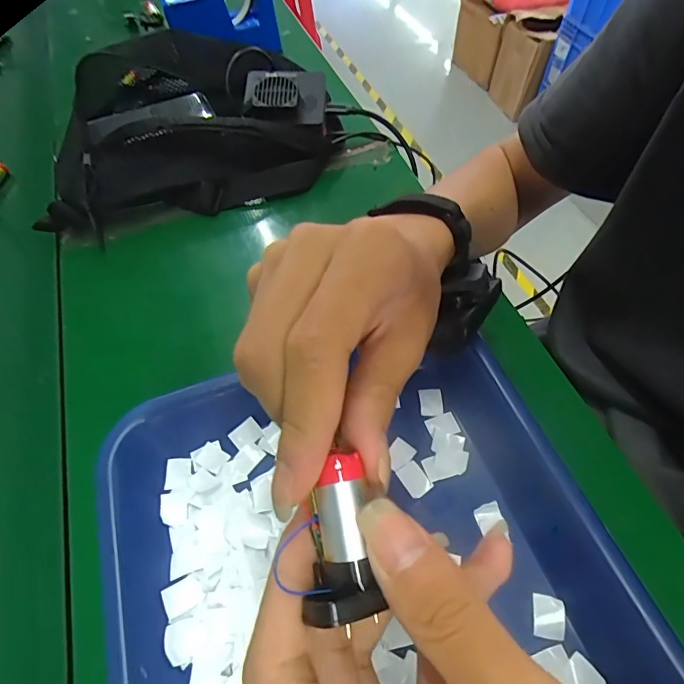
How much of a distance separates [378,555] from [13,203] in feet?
1.858

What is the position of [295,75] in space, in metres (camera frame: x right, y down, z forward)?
(-0.044, -0.254, 0.407)

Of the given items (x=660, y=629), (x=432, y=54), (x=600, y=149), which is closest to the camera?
(x=660, y=629)

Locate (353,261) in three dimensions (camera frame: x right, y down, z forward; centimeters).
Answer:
(0.4, -2.5, 13.4)

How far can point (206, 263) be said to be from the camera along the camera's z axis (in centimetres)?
38.4

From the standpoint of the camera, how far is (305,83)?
0.410 metres

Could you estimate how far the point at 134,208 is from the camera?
403mm

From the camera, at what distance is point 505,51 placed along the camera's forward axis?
1.679m

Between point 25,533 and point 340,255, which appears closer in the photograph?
point 340,255

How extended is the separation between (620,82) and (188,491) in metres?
0.349

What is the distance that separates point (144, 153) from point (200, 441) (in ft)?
0.885

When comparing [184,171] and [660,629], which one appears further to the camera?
[184,171]

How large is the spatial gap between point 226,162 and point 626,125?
314 millimetres

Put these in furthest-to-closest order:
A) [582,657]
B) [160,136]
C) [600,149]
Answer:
[160,136]
[600,149]
[582,657]

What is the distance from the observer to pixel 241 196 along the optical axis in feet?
1.329

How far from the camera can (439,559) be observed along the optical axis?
0.364 feet

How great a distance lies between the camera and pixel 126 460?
0.858 ft

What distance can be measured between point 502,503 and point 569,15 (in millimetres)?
1774

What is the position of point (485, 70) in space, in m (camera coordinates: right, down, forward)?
(0.613, -1.161, 1.827)

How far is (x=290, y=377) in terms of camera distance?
0.121m

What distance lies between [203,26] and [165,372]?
20.23 inches

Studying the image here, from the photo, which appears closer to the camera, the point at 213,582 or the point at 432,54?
the point at 213,582

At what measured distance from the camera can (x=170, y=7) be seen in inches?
20.39
